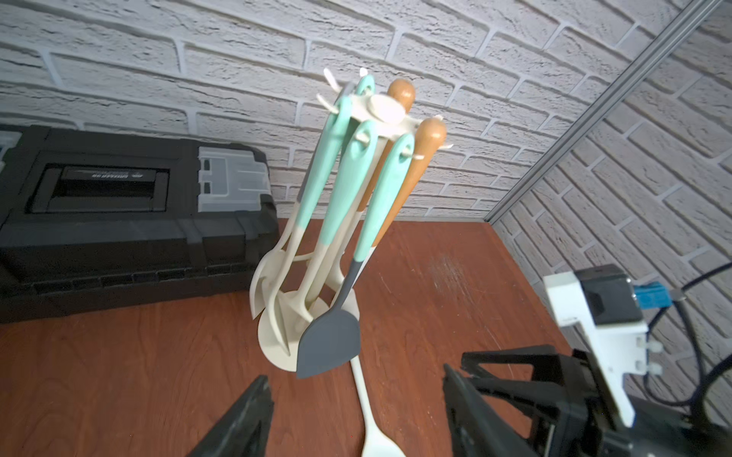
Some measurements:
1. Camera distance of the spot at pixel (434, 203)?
Around 30.9 inches.
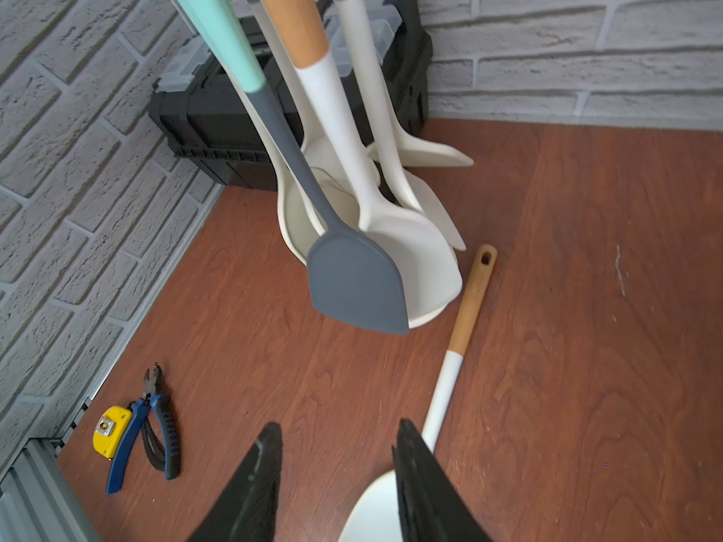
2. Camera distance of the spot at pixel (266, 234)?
Around 19.7 inches.
